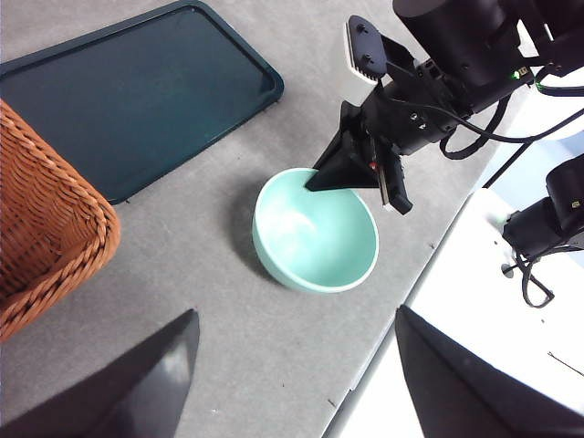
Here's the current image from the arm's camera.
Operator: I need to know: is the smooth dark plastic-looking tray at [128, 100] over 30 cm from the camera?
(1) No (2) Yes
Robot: 2
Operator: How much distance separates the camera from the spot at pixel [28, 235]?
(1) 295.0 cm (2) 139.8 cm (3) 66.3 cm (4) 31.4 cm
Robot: 4
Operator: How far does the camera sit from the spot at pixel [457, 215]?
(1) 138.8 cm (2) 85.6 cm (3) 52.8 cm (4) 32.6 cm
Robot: 3
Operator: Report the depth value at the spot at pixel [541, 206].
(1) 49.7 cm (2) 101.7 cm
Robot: 1
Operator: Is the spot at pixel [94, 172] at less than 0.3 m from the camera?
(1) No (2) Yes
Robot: 1
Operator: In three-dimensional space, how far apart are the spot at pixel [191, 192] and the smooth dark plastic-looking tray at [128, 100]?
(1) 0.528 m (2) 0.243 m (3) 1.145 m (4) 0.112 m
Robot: 4
